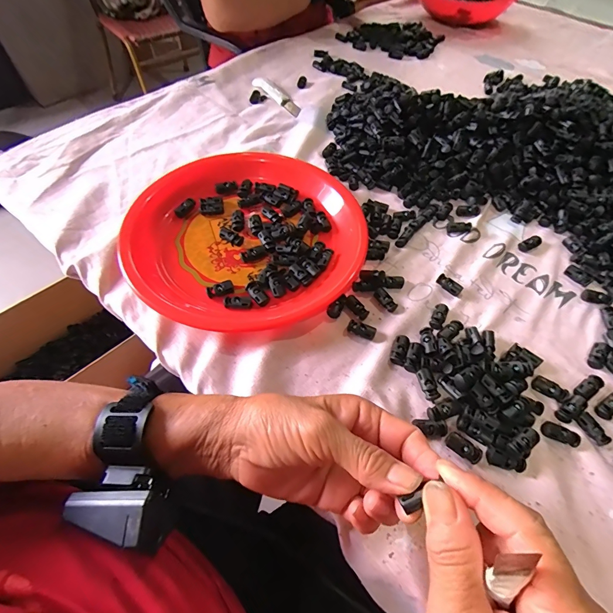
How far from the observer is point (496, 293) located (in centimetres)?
37.6

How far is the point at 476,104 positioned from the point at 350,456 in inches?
19.13

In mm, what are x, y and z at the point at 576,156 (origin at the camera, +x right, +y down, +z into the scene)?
(331, -184, 431)

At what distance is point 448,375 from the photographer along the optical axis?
12.25 inches

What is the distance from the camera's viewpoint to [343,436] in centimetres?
20.2

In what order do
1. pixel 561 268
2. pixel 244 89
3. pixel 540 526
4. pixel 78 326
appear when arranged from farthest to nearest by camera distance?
pixel 78 326
pixel 244 89
pixel 561 268
pixel 540 526

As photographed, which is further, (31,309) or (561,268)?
(31,309)

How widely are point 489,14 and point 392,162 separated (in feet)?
1.874

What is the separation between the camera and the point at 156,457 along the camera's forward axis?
229 millimetres

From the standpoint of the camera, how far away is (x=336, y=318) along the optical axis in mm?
354

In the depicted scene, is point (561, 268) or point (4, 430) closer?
point (4, 430)

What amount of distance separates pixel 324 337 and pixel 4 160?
0.464m

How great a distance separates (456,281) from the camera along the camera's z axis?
38.4 cm

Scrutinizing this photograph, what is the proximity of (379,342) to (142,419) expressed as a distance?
21.3cm

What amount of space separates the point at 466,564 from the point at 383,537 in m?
0.111

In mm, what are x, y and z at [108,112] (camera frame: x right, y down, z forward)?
(-294, -287, 521)

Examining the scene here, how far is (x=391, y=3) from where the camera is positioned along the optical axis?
32.32 inches

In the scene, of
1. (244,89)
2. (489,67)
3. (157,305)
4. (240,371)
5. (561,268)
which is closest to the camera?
(240,371)

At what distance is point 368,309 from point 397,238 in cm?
10.6

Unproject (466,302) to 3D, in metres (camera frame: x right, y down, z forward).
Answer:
(0.168, -0.005, 0.369)

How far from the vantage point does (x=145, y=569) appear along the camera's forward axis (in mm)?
222

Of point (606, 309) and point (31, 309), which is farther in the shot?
point (31, 309)

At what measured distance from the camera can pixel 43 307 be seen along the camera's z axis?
2.421ft
